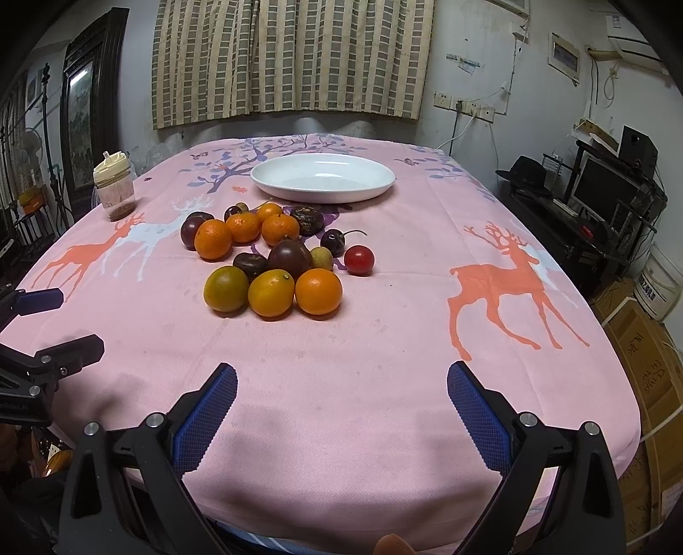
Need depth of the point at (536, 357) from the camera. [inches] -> 7.2 in from the camera.
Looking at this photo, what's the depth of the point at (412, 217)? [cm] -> Its depth is about 36.8 cm.
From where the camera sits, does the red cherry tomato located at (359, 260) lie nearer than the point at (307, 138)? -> yep
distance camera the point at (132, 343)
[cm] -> I'd say 17.0 cm.
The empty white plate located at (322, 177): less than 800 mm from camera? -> yep
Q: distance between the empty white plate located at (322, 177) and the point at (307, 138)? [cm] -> roughly 38.0 cm
